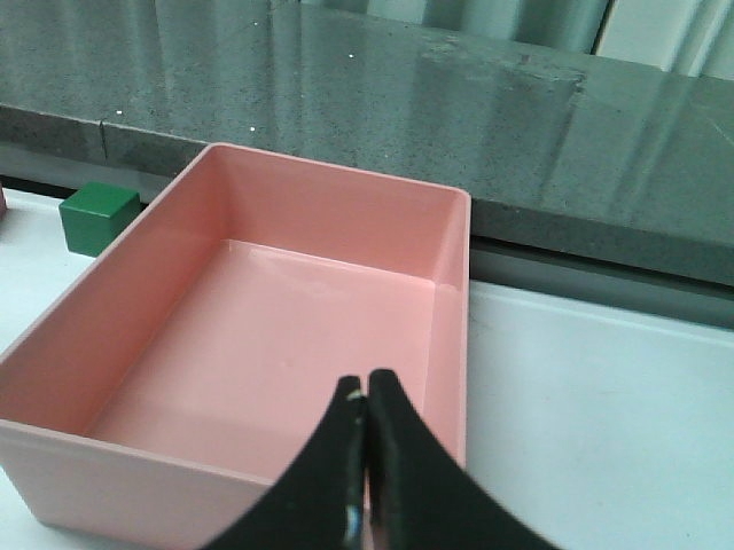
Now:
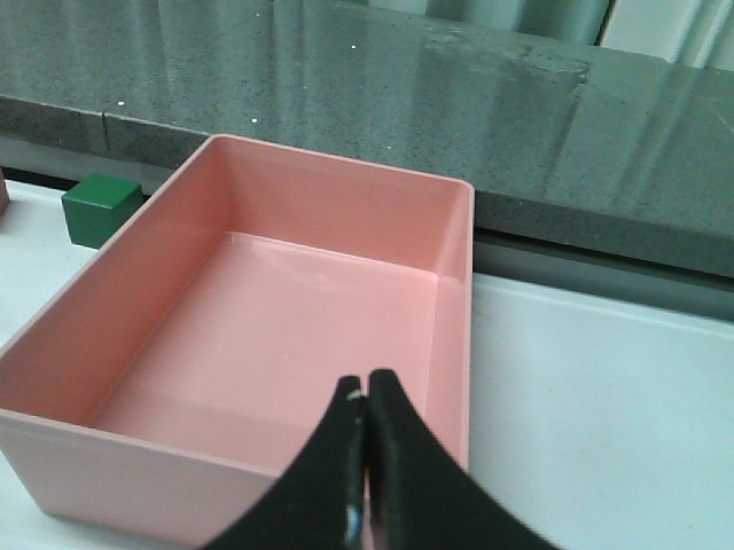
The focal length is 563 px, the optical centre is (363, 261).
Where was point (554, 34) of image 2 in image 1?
[550, 43]
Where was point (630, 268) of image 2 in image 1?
[626, 276]
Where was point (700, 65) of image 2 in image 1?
[695, 74]
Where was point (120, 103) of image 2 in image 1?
[119, 112]
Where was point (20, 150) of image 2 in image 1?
[18, 159]
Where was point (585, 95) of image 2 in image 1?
[581, 104]
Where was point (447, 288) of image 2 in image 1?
[445, 295]
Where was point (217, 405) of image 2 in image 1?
[214, 413]
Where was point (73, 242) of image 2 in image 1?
[71, 250]
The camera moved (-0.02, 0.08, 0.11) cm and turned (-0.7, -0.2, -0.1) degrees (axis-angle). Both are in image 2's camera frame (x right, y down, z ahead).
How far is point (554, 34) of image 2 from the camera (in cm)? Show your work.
Same point in image 1: (550, 43)
Lens distortion: small
Corrected for the turn = (550, 43) rotated by (0.7, 0.2, 0.1) degrees = (553, 35)
Shift in x = 553 − 554 = -1 px, too small to triangulate
Estimated depth ≈ 105.0 cm
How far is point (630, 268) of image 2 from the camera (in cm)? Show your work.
Same point in image 1: (626, 276)
Lens distortion: small
Corrected for the turn = (626, 276) rotated by (0.7, 0.2, 0.1) degrees = (628, 270)
Shift in x = 628 − 630 = -2 px, too small to triangulate
Estimated depth ≈ 54.8 cm
